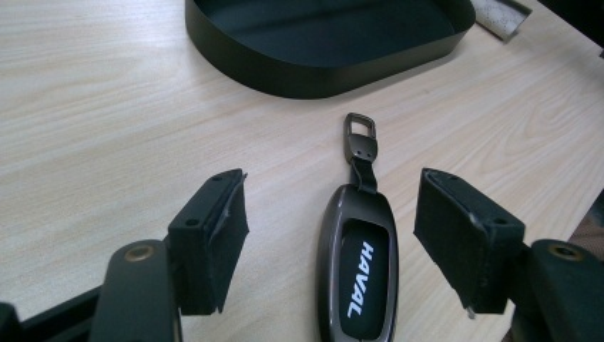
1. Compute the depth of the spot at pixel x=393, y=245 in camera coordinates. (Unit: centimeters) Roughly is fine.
about 15 cm
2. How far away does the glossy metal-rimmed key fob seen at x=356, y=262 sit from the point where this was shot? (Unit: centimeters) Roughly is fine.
about 15 cm
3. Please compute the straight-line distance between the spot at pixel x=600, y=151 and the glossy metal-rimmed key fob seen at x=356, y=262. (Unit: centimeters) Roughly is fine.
about 31 cm
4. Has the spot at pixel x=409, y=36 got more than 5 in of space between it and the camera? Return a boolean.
true
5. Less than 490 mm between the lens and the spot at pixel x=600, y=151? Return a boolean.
true
